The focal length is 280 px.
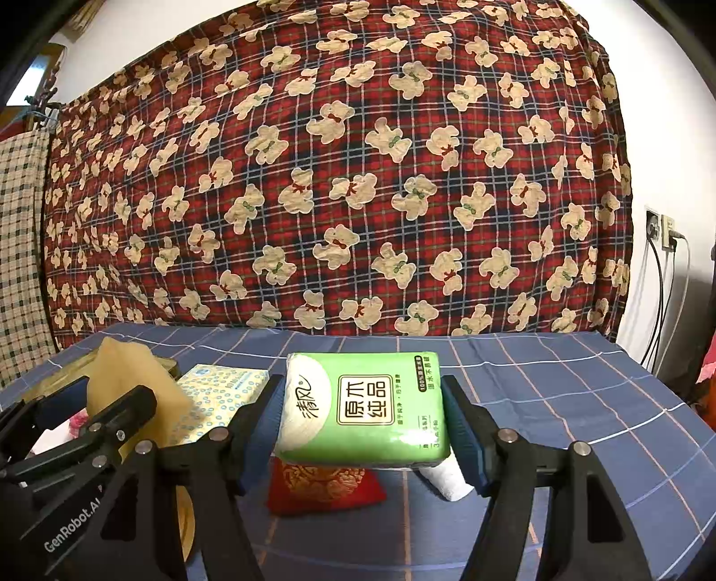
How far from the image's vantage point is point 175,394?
129 millimetres

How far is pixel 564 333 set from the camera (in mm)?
434

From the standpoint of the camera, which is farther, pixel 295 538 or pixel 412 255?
pixel 412 255

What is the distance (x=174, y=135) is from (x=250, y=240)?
0.298 m

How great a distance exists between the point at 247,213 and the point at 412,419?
42.0 centimetres

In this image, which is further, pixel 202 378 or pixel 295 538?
pixel 202 378

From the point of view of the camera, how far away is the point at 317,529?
0.138 metres

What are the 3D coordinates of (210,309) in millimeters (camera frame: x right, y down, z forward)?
(-291, 4, 475)

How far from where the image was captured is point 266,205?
15.81 inches

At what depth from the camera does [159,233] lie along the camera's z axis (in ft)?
1.371

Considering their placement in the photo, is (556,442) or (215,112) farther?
(215,112)

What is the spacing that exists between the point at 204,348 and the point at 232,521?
1.398 ft

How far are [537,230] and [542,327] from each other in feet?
0.606

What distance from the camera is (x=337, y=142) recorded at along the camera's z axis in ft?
1.205

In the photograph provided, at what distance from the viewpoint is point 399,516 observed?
150 mm

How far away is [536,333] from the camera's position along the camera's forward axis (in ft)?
1.456

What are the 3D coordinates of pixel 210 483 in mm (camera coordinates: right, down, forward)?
(-39, 45, 52)
